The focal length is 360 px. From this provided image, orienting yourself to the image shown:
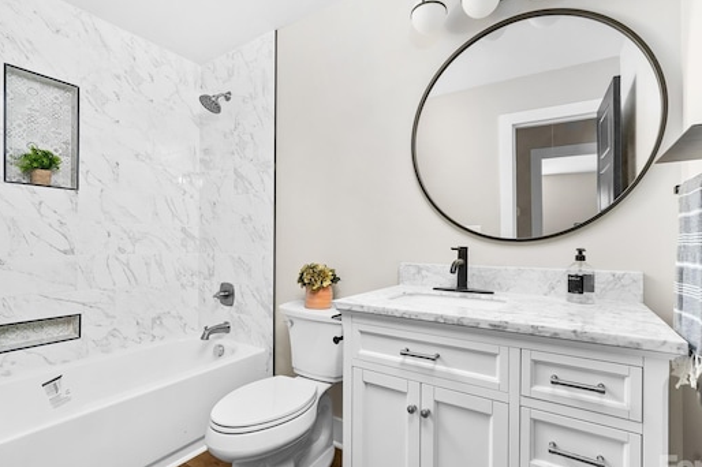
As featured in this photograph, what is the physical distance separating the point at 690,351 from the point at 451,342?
0.58 m

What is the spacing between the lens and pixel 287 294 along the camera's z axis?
2260 mm

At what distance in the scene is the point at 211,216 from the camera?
2.71m

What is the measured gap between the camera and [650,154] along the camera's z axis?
4.24 feet

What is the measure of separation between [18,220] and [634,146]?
287 cm

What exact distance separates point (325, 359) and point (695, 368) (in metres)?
1.38

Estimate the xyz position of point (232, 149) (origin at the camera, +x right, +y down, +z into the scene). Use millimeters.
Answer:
(-809, -575, 2567)

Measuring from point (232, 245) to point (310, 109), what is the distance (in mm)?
1065

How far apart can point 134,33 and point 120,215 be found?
3.85ft

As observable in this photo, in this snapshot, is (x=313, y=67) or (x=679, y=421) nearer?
(x=679, y=421)

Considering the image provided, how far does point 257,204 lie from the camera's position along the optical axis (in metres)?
2.41

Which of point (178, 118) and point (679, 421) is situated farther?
point (178, 118)

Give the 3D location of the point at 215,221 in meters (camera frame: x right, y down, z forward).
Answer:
(-0.98, -0.08, 2.68)

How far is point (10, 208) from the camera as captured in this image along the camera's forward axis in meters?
1.95

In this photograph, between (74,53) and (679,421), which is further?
(74,53)

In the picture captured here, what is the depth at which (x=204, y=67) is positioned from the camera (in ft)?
9.12

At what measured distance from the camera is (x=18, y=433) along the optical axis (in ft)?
4.63

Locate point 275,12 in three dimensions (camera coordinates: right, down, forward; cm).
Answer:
(-44, -130, 221)

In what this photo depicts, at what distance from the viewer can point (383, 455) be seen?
1248 mm

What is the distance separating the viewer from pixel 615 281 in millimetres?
1313

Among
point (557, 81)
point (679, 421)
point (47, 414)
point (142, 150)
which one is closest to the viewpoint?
point (679, 421)

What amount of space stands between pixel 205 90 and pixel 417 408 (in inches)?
103

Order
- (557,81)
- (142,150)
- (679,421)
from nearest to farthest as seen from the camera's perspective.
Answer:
(679,421) → (557,81) → (142,150)
